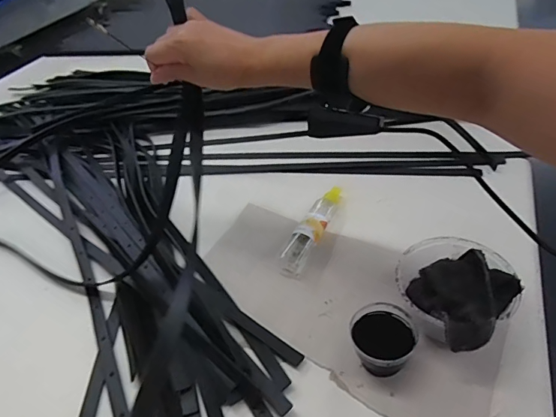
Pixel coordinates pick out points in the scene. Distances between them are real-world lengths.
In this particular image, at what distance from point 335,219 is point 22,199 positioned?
53.2cm

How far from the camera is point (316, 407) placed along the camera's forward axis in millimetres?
399

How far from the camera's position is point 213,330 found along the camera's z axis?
44.7cm

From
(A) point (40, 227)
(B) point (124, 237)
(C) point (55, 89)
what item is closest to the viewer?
(B) point (124, 237)

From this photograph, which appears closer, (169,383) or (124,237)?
(169,383)

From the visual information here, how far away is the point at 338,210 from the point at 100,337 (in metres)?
0.349

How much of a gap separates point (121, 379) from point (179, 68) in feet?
1.066

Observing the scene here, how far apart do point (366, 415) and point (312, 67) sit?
12.60 inches

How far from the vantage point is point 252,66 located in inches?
15.88

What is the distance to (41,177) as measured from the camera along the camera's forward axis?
2.493 ft

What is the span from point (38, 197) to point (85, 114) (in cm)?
23.8

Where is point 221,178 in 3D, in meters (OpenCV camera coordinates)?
(-0.095, -0.050, 0.718)

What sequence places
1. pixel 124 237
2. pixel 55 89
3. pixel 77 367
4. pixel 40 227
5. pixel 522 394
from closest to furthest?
pixel 522 394
pixel 77 367
pixel 124 237
pixel 40 227
pixel 55 89

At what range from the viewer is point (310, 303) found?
1.637 ft

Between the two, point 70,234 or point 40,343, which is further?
point 70,234

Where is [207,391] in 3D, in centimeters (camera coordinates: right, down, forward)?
(-7.0, 18.0, 41.8)

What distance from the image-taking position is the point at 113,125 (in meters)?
0.804

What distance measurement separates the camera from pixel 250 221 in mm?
610

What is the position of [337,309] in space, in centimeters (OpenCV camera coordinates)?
(6.8, 11.5, 48.1)

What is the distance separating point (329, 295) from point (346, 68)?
10.23 inches

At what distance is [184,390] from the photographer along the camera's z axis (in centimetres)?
41.8

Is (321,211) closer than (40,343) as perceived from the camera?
No

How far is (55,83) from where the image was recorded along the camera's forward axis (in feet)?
3.655
